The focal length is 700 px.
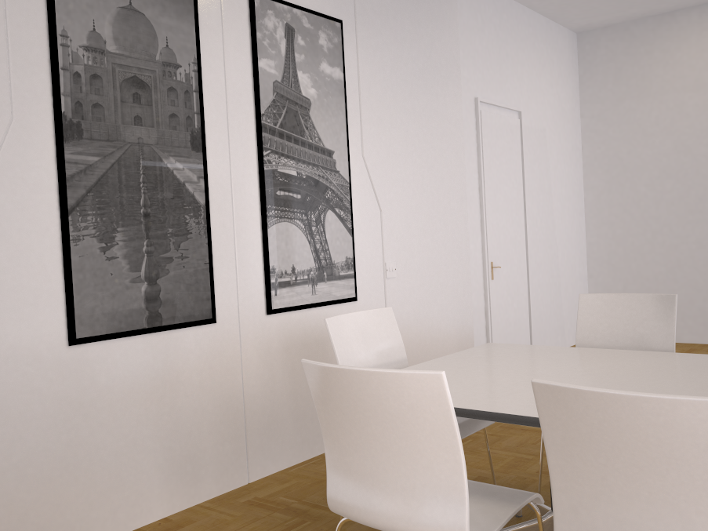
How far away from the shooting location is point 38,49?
2.88 metres

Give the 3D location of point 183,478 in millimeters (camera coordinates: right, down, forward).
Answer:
(-825, 1035, 3399)

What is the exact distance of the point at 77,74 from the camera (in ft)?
9.83

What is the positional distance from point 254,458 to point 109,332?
3.71 ft

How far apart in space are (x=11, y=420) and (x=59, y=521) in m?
0.49

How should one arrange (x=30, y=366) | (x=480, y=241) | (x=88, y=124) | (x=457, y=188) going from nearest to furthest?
(x=30, y=366) < (x=88, y=124) < (x=457, y=188) < (x=480, y=241)

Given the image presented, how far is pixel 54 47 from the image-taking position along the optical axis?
2.93 metres

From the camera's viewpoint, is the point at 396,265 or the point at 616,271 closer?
the point at 396,265

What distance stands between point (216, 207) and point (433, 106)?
225 cm

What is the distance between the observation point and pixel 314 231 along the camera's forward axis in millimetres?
4130

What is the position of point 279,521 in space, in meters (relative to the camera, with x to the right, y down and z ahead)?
(-0.34, 1.16, 3.17)

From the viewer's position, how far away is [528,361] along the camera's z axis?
284 cm

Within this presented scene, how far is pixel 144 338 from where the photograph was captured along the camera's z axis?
3.25 m

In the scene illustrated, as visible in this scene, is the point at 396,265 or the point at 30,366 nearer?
the point at 30,366

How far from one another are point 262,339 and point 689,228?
534 cm

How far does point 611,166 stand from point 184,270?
5784 millimetres

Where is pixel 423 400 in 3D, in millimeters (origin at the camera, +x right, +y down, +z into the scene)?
(173, 334, 1723)

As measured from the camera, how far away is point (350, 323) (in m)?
3.10

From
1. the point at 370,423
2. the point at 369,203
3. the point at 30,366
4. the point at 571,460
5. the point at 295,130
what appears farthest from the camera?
the point at 369,203

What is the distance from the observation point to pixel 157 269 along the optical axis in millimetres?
3289

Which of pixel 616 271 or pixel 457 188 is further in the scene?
pixel 616 271

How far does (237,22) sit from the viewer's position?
3720 mm

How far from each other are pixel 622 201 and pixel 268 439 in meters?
5.40
